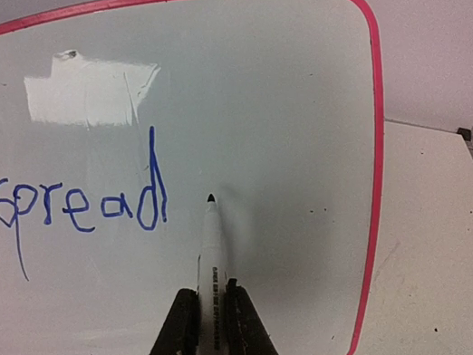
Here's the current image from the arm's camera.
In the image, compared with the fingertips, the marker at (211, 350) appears lower.
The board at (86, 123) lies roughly 0.104 meters from the fingertips.
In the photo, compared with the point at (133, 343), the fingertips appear higher.
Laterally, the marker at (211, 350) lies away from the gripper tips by 0.002 meters left.
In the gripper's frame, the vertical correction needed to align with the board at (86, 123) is 0.032 meters up.
